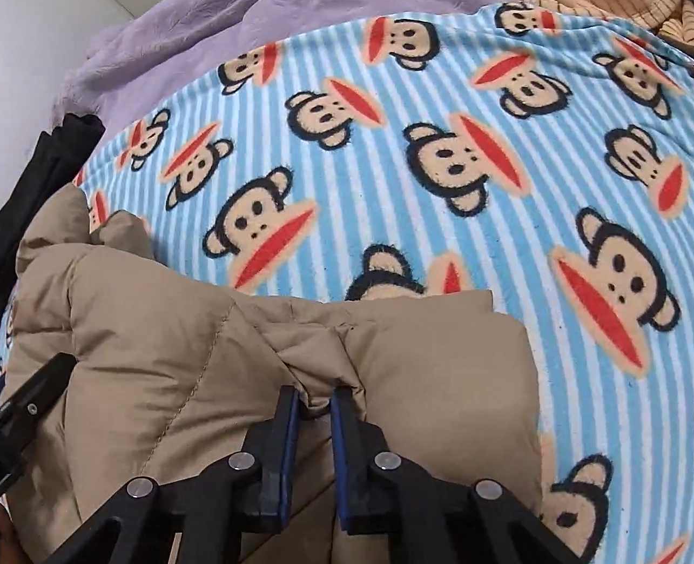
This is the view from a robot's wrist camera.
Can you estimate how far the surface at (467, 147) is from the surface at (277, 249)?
13 centimetres.
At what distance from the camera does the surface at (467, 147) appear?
18 centimetres.
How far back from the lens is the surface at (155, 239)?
23 centimetres.
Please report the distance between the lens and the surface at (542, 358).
13 centimetres.
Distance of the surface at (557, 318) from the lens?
13 centimetres.
